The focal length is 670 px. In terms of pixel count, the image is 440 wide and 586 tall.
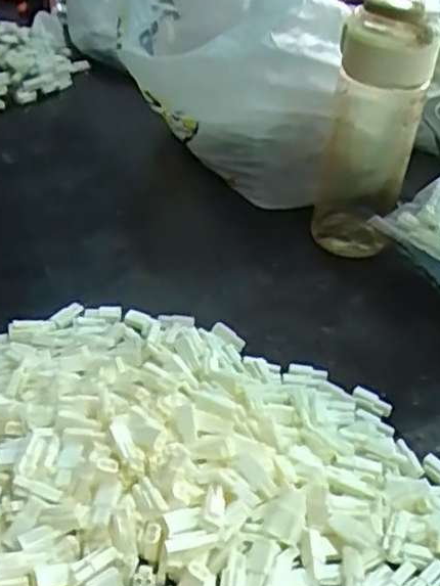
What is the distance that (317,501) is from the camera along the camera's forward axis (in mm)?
346

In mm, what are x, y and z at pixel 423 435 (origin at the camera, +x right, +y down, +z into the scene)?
(126, 88, 418)

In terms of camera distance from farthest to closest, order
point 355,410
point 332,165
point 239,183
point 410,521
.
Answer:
point 239,183, point 332,165, point 355,410, point 410,521

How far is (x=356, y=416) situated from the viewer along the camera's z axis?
41.3cm

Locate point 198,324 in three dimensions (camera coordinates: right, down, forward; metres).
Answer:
(-0.015, 0.022, 0.475)

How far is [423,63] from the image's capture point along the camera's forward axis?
0.481 m

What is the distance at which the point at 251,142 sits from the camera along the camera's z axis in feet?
2.040

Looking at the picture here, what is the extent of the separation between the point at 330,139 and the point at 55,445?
13.25 inches

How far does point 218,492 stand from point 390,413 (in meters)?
0.140

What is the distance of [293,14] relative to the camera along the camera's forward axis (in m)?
0.531

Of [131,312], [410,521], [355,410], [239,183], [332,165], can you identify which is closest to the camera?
[410,521]

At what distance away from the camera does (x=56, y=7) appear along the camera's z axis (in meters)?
1.114

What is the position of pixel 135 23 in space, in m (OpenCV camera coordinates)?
(-0.079, -0.253, 0.624)

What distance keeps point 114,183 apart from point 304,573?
1.499 feet

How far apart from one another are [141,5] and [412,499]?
507 millimetres

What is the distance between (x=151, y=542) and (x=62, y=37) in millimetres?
845

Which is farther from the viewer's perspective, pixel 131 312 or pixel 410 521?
pixel 131 312

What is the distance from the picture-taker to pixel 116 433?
36.1 cm

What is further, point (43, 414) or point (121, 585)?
point (43, 414)

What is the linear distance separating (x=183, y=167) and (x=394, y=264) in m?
0.266

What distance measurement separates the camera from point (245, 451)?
1.187 ft

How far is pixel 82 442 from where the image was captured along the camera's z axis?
362 mm

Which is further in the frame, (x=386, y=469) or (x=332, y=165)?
(x=332, y=165)
